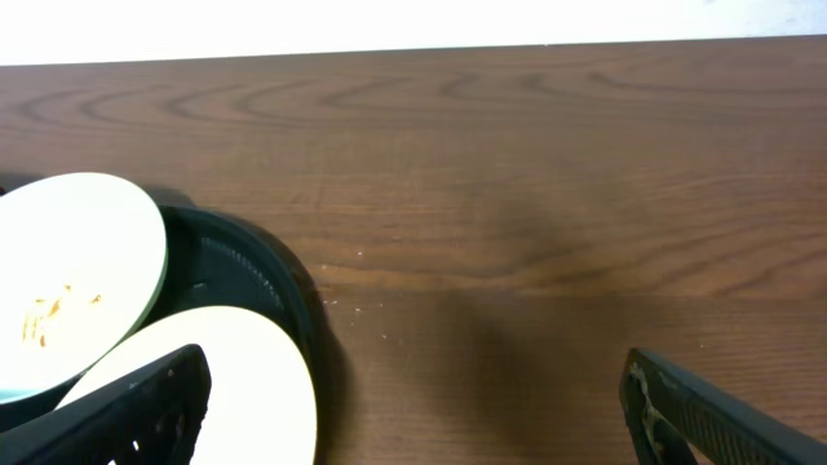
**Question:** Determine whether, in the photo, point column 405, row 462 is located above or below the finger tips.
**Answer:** below

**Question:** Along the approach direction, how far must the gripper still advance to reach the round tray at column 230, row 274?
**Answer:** approx. 21.6 cm

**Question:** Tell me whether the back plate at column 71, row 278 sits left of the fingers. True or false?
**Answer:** true

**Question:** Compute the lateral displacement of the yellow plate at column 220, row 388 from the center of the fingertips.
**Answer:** 12.3 cm to the left

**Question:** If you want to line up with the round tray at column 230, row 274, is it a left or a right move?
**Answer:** left

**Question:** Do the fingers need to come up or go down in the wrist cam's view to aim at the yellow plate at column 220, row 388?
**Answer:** down

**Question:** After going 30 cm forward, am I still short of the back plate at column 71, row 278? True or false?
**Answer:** false

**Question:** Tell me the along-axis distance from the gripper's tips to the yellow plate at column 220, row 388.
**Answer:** approx. 13.0 cm

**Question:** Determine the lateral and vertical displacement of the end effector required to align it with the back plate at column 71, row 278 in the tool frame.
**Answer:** 26.7 cm to the left and 9.8 cm down

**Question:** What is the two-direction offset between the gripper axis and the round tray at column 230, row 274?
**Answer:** 14.4 cm to the left and 9.9 cm down

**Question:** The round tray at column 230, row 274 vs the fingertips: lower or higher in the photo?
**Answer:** higher

